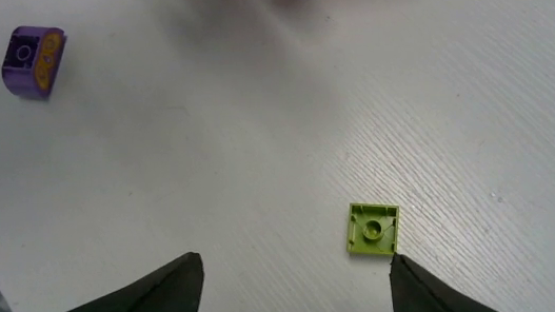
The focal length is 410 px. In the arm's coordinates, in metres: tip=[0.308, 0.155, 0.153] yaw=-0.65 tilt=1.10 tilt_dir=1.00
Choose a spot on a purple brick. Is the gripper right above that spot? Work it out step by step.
Purple brick: pixel (35, 49)
Where the gripper would land: (335, 284)
Gap right in the picture ≈ -0.252 m
Gap up in the picture ≈ 0.196 m
Picture right, in the arm's axes = (cos(yaw), sin(yaw)) = (cos(-0.65), sin(-0.65)) = (0.796, -0.605)
Picture up, in the arm's axes = (-sin(yaw), cos(yaw)) = (0.605, 0.796)
Move = gap right * picture right + gap up * picture up = -0.252 * (0.796, -0.605) + 0.196 * (0.605, 0.796) = (-0.082, 0.308) m
New position = tip + move = (0.308, 0.155) + (-0.082, 0.308) = (0.226, 0.463) m
Length of the move = sqrt((-0.082)^2 + 0.308^2) = 0.319 m
Lined up (within 0.02 m)? 0.319 >= 0.02, so no
